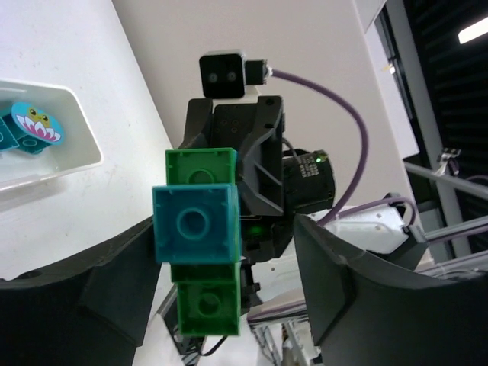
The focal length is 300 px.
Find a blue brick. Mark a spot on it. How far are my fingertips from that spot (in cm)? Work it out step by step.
Where the fingertips would meet: at (233, 219), depth ≈ 14.9 cm
Blue brick: at (197, 225), depth ≈ 12.1 cm
Forward = object depth - fingertip depth = 12.1 - 14.9 = -2.8 cm
Right of the fingertips ≈ -1.4 cm
Down from the fingertips ≈ -0.1 cm
Total distance = √(forward² + right² + down²) = √((-2.8)² + (-1.4)² + (-0.1)²) = 3.1 cm
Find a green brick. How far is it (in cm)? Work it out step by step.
Pixel: (188, 165)
Edge pixels: (166, 166), (235, 165)
Apparent span = √((235 - 166)² + (166 - 165)²) = 69 px
Actual span ≈ 3.2 cm
Depth = focal length × actual span / apparent span = 300 × 3.2 / 69 = 13.9 cm
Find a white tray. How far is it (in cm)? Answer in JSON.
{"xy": [78, 154], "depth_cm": 36.3}
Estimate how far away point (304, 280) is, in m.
0.130
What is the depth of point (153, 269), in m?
0.127
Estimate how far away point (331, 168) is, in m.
0.310
